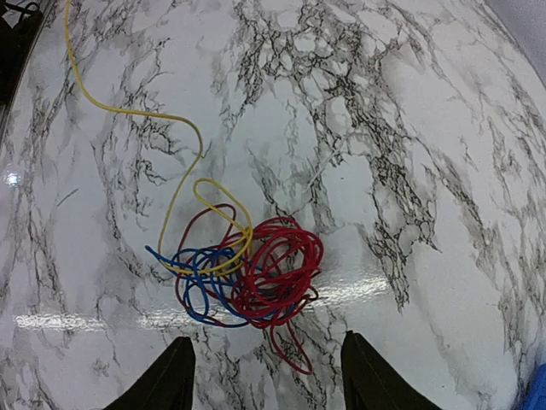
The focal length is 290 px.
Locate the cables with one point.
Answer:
(247, 272)

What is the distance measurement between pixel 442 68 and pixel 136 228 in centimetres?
33.7

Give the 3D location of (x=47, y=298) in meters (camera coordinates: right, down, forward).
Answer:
(-0.191, 0.084, 0.199)

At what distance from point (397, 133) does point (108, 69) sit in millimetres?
298

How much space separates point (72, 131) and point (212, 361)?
248mm

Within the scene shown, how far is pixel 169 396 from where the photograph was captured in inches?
2.89

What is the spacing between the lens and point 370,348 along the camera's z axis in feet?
0.263

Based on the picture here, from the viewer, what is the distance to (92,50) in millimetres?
279

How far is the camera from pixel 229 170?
8.90 inches

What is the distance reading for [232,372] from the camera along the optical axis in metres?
0.183

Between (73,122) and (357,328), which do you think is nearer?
(357,328)

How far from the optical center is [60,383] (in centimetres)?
17.7

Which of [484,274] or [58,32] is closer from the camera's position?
[484,274]

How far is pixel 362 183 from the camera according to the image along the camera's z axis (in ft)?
0.723

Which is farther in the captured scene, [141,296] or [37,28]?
[37,28]

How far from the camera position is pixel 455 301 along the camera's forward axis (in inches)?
7.50

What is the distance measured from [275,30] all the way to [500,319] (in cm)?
35.0

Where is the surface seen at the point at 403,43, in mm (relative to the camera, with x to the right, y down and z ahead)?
(150, -173, 265)
